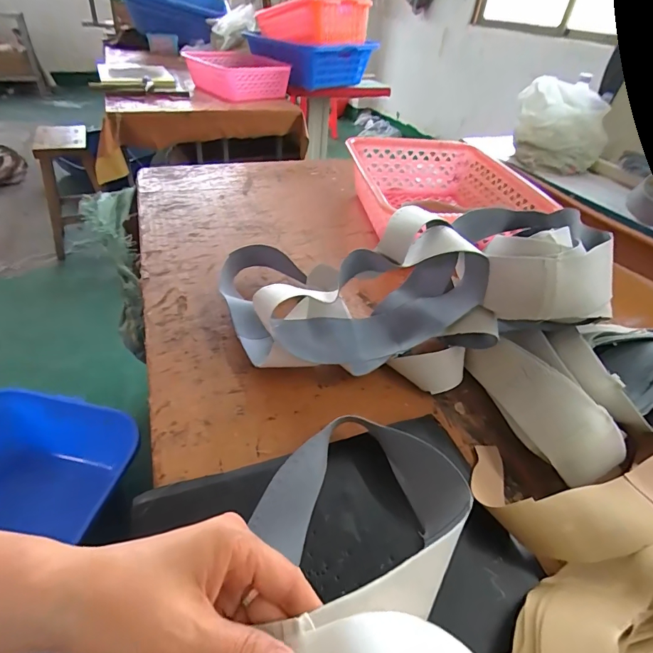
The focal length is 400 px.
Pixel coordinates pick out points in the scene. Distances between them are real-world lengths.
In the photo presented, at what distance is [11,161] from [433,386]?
268.8 cm

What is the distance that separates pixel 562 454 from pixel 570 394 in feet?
0.192

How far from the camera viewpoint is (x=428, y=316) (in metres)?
0.488

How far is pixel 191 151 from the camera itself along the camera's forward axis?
155.7cm

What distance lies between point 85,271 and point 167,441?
61.32 inches

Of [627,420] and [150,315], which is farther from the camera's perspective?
[150,315]

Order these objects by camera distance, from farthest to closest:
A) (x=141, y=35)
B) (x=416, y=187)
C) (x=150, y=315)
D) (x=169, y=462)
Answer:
(x=141, y=35)
(x=416, y=187)
(x=150, y=315)
(x=169, y=462)

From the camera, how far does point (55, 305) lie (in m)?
1.544

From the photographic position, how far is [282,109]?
58.22 inches

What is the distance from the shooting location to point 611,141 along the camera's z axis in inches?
37.35

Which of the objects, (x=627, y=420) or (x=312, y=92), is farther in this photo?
(x=312, y=92)

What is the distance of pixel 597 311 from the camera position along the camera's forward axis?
437 mm

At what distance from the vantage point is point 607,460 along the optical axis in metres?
0.389

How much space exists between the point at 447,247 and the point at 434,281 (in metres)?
0.093

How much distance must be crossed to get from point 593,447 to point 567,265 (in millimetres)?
175

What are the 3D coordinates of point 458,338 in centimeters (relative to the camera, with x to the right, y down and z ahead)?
(15.4, 1.4, 47.2)

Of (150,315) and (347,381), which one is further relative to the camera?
(150,315)

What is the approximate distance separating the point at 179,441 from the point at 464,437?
1.022ft

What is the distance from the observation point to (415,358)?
491mm

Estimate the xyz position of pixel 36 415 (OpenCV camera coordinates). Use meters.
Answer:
(-0.775, 0.237, 1.082)

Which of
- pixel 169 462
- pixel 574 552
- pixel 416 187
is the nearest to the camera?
pixel 574 552

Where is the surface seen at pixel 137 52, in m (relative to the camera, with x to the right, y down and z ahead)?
(-0.921, -1.337, 1.974)

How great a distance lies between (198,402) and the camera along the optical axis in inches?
18.36
